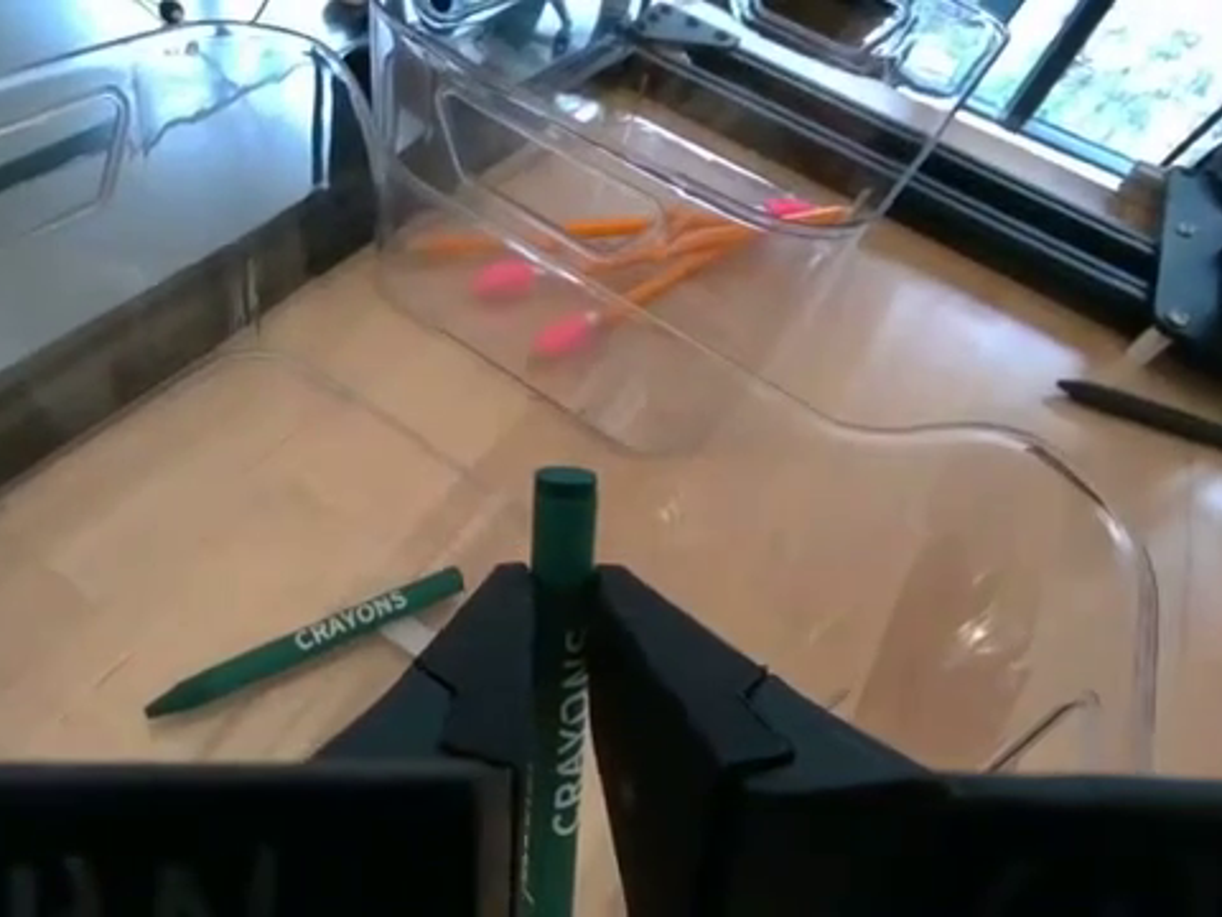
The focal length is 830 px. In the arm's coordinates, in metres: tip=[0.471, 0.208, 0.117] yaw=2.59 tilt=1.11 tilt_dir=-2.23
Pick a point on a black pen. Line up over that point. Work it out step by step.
Black pen: pixel (1103, 398)
Going straight down, the gripper lands at: (430, 884)
Gap right in the picture ≈ 0.290 m
Gap up in the picture ≈ 0.211 m
Picture right, in the arm's axes = (cos(yaw), sin(yaw)) = (cos(2.59), sin(2.59)) = (-0.852, 0.524)
Picture up, in the arm's axes = (-sin(yaw), cos(yaw)) = (-0.524, -0.852)
Move = gap right × picture right + gap up × picture up = 0.290 × (-0.852, 0.524) + 0.211 × (-0.524, -0.852) = (-0.358, -0.028) m
Target = tip + move = (0.471, 0.208) + (-0.358, -0.028) = (0.113, 0.180) m
Length of the move = √((-0.358)² + (-0.028)²) = 0.359 m
Lined up before the move (within 0.02 m)? 0.359 ≥ 0.02, so no
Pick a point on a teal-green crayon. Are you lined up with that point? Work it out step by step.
Teal-green crayon: pixel (339, 627)
Going straight down, the gripper lands at: (430, 884)
Gap right in the picture ≈ -0.030 m
Gap up in the picture ≈ 0.062 m
Picture right, in the arm's axes = (cos(yaw), sin(yaw)) = (cos(2.59), sin(2.59)) = (-0.852, 0.524)
Picture up, in the arm's axes = (-sin(yaw), cos(yaw)) = (-0.524, -0.852)
Move = gap right × picture right + gap up × picture up = -0.030 × (-0.852, 0.524) + 0.062 × (-0.524, -0.852) = (-0.007, -0.069) m
Target = tip + move = (0.471, 0.208) + (-0.007, -0.069) = (0.464, 0.139) m
Length of the move = √((-0.007)² + (-0.069)²) = 0.069 m
Lined up (within 0.02 m)? 0.069 ≥ 0.02, so no
